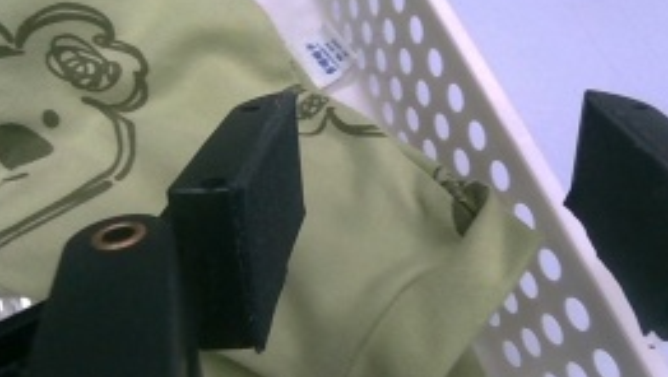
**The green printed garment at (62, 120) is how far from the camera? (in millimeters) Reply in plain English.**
It's roughly 170 millimetres from the lens.

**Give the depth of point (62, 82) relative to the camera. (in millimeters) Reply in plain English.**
172 millimetres or so.

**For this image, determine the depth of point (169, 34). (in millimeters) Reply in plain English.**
Estimated at 184 millimetres.

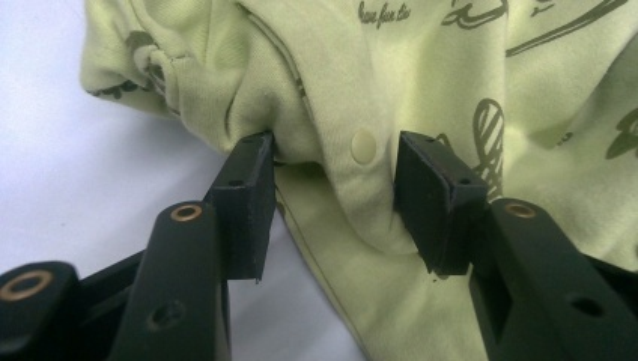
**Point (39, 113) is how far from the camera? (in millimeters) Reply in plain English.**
It's roughly 107 millimetres from the lens.

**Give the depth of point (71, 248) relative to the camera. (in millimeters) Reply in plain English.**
100 millimetres or so.

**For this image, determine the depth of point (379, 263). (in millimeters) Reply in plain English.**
Estimated at 107 millimetres.

